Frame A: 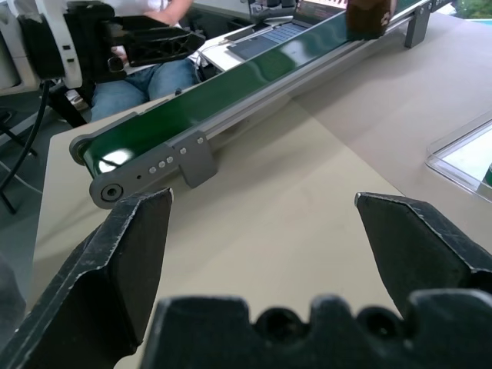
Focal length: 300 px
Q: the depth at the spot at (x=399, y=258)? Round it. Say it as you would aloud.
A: Three inches
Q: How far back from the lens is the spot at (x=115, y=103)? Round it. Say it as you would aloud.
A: Thirty-four inches
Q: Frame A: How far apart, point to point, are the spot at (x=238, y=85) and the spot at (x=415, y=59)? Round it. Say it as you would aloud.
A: Thirteen inches
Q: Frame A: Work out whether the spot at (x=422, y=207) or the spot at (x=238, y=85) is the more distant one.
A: The spot at (x=238, y=85)
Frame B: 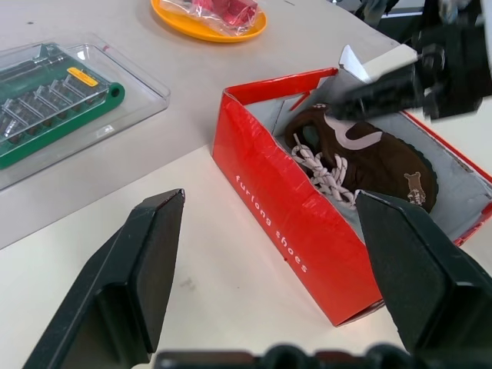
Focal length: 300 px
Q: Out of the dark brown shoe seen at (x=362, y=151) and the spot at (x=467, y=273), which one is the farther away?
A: The dark brown shoe seen at (x=362, y=151)
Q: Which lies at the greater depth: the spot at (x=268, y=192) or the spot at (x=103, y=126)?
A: The spot at (x=103, y=126)
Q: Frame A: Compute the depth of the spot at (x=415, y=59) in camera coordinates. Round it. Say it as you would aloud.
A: Twenty inches
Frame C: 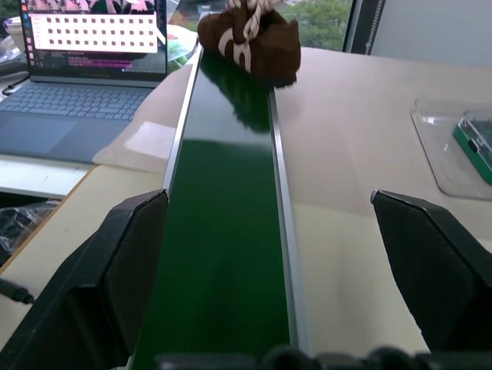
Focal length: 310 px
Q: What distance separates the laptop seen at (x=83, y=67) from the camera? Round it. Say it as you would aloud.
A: Twenty-six inches
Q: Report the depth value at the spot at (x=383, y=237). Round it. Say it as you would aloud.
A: Four inches
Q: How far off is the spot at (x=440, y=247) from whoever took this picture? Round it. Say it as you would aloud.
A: Three inches
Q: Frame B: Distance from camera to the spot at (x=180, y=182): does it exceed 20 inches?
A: No
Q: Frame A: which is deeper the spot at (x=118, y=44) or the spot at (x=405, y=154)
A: The spot at (x=405, y=154)
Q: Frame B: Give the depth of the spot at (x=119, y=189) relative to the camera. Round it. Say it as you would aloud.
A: Ten inches
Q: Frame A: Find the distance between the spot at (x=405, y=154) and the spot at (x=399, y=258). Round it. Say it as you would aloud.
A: Twelve inches
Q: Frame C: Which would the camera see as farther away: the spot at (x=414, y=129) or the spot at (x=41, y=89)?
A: The spot at (x=41, y=89)
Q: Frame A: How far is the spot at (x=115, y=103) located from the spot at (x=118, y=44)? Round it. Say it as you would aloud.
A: Twenty-five inches
